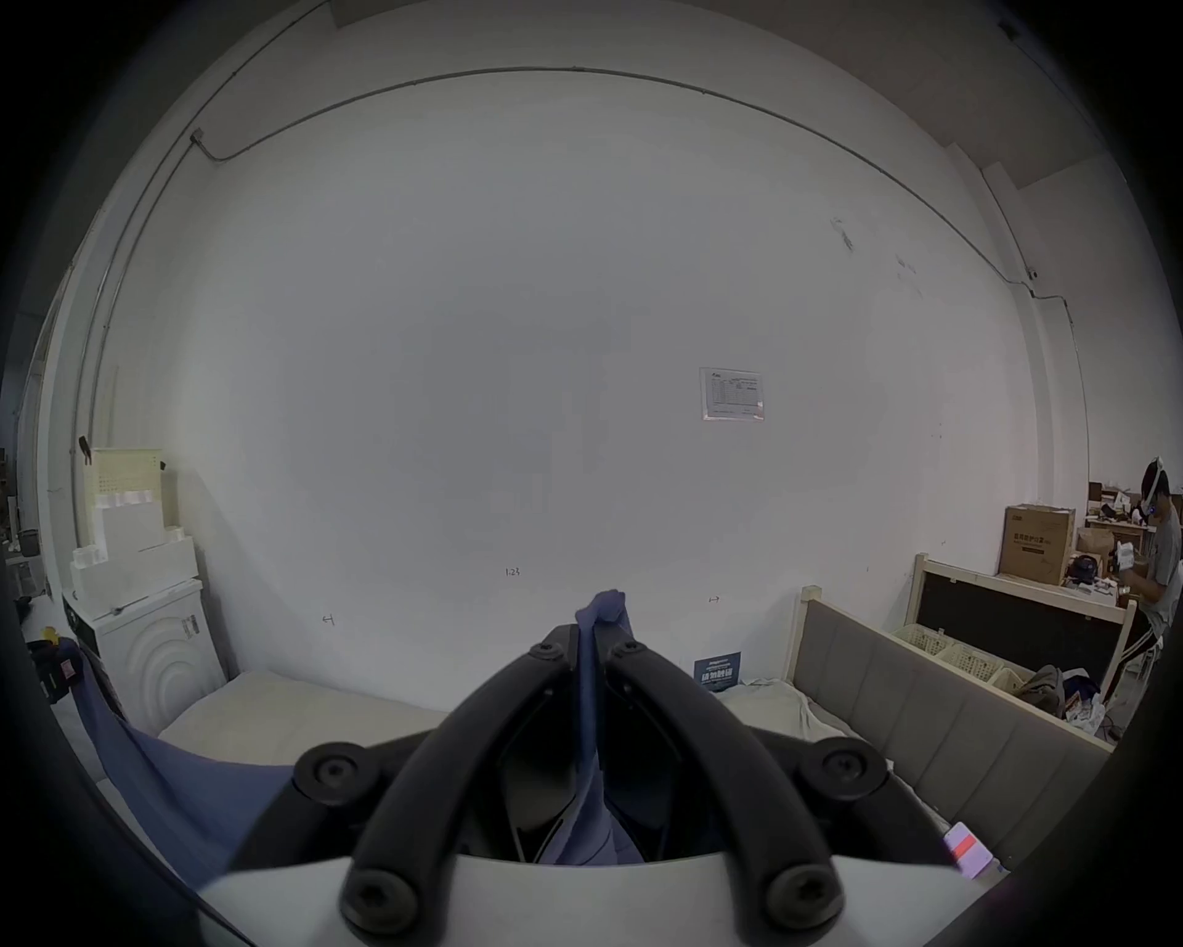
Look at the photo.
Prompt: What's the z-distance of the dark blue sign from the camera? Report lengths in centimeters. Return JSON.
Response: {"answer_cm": 102.9}

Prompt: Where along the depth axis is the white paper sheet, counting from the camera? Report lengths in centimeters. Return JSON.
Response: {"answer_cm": 101.9}

